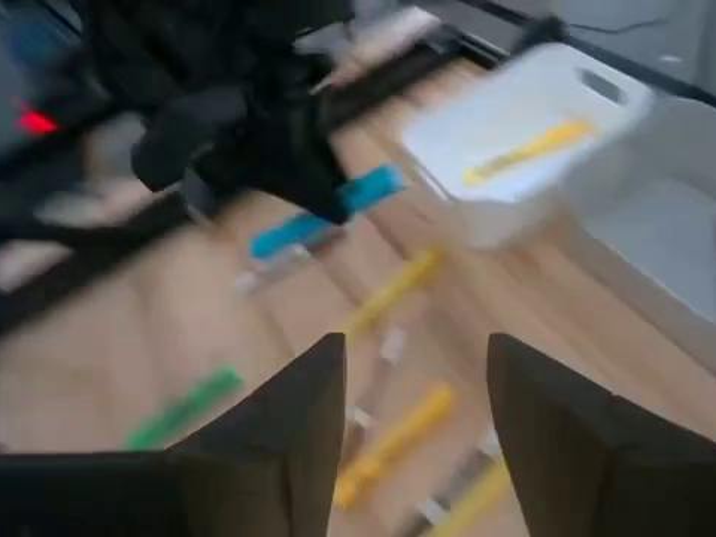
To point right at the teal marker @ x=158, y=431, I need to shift 21.2 centimetres left and 24.1 centimetres down.
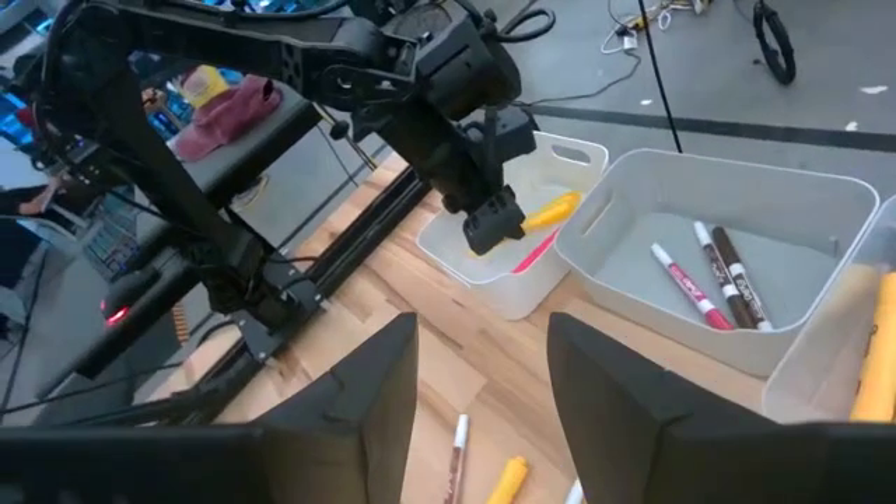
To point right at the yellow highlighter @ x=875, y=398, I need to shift 25.6 centimetres right and 12.5 centimetres down.
